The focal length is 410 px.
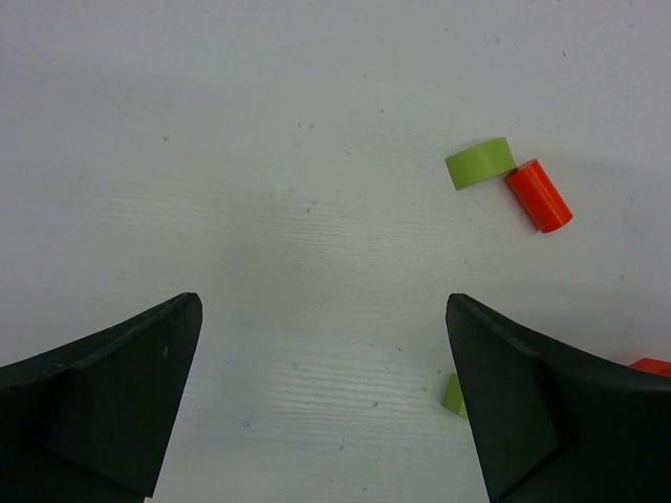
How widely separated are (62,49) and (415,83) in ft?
0.76

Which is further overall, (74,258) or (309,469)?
(309,469)

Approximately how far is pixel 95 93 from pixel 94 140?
0.03 meters

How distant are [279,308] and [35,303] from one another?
0.469ft

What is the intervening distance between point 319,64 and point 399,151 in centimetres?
8.2

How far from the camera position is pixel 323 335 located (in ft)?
0.89

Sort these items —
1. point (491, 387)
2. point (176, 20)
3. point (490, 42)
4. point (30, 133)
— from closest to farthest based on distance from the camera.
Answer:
point (491, 387)
point (30, 133)
point (176, 20)
point (490, 42)

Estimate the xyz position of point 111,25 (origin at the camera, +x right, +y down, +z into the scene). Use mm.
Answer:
(-146, -146, 256)

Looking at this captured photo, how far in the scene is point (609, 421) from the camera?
0.06m

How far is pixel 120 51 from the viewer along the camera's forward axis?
0.26m

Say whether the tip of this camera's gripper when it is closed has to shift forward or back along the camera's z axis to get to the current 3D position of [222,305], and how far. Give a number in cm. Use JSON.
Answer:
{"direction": "forward", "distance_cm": 11.1}

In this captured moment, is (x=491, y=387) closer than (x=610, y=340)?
Yes

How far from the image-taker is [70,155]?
24.7cm

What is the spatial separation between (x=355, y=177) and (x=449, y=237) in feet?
0.26

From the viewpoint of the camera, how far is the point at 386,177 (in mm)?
286

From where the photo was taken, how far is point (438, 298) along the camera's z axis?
0.29 metres

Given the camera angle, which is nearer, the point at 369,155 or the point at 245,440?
the point at 245,440

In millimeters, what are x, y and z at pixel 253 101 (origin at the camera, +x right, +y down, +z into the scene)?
(-59, -102, 271)

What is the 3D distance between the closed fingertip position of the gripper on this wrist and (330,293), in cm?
12.5

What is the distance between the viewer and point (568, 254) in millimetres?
312

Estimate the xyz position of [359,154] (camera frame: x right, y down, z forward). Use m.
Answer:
(0.012, -0.069, 0.283)

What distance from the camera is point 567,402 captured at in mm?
71

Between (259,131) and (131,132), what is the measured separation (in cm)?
7.9

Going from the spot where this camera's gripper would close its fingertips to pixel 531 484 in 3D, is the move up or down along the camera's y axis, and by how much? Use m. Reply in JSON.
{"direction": "down", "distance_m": 0.025}

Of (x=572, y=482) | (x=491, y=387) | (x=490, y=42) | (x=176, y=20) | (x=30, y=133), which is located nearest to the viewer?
(x=572, y=482)

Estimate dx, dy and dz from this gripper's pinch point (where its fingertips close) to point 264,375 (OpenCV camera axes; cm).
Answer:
(-4.2, 5.3, 11.4)

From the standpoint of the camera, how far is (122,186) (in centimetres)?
25.2
